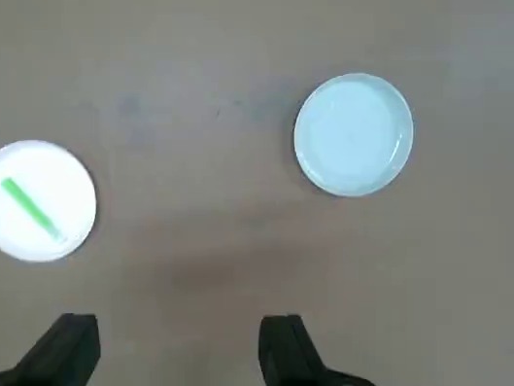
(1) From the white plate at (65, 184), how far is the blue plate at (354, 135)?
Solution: 45.1 cm
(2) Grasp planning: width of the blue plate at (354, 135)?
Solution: 18.8 cm
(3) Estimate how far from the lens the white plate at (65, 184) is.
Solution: 57.3 cm
